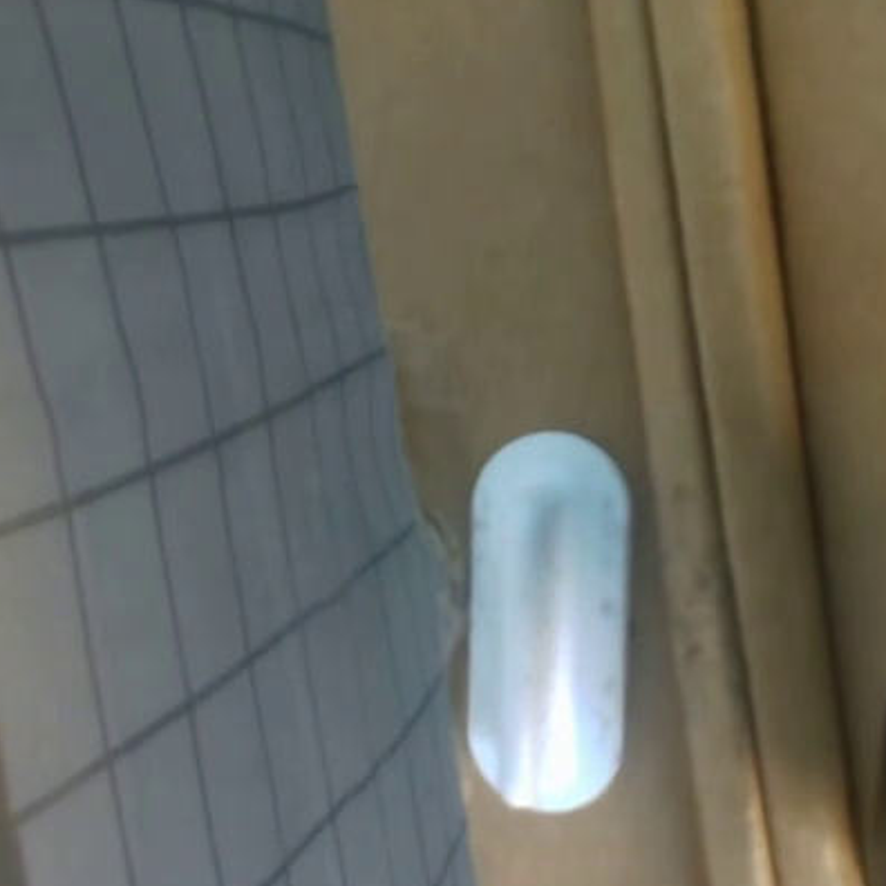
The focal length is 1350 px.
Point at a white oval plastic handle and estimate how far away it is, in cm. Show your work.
Pixel: (549, 502)
Edge pixels: (545, 811), (552, 433)
Span in pixels = √((552 − 545)² + (811 − 433)²) = 378 px
Real span ≈ 4.1 cm
Distance = focal length × real span ÷ span in pixels = 1350 × 4.1 ÷ 378 = 14.6 cm
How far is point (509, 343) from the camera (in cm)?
14.1
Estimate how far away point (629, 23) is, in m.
0.128
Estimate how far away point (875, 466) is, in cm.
13.0
